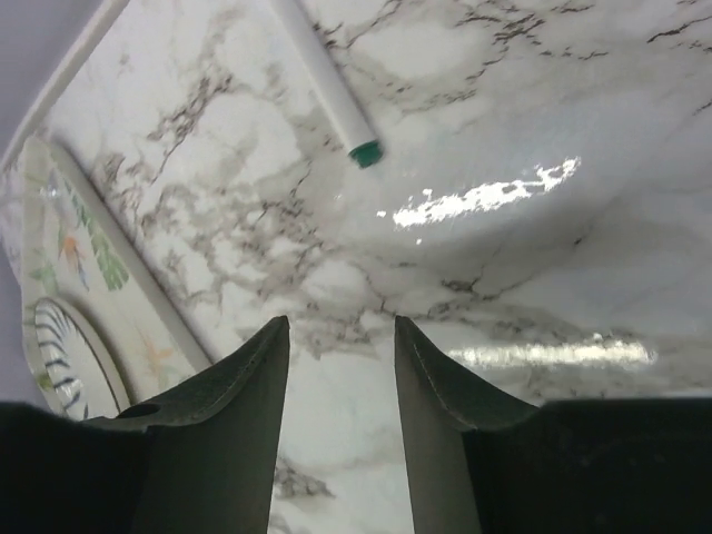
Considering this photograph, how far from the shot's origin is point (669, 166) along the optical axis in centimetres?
12.3

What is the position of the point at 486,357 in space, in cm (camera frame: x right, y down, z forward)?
(5.2, 3.6, 17.9)

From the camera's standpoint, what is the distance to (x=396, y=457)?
0.231 meters

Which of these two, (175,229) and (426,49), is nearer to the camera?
(426,49)

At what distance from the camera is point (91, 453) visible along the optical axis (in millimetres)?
45

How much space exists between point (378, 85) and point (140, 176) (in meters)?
0.214

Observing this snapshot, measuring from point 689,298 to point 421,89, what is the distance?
11.2cm

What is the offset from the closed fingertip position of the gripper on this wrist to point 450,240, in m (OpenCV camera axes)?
(0.042, -0.031, 0.025)

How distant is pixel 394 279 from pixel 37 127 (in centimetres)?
40.8

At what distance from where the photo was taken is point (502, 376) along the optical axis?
6.97 inches

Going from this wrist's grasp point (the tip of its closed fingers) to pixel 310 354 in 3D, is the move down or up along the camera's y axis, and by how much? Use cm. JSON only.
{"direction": "down", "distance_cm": 2.9}

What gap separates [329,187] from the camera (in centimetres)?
20.4

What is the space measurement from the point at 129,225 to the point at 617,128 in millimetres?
337

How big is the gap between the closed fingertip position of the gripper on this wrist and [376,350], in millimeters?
72

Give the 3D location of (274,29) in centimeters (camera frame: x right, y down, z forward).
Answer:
(-3.9, -10.9, 19.7)

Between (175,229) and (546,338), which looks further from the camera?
(175,229)

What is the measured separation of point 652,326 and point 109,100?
1.144ft

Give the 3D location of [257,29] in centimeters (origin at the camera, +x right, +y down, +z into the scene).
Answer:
(-4.8, -11.2, 20.3)

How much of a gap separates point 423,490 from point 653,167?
0.111 metres

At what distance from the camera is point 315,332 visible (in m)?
0.241

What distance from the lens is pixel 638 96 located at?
0.404ft

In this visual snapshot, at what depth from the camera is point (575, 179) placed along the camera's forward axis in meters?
0.139

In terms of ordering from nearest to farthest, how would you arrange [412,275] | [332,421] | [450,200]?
[450,200], [412,275], [332,421]

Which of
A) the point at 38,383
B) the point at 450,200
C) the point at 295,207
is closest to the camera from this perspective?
the point at 450,200

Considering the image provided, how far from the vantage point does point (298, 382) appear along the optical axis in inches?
10.43

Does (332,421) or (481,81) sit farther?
(332,421)

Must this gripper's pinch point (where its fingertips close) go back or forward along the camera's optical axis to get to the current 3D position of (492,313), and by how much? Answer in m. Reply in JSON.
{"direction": "forward", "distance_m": 0.023}
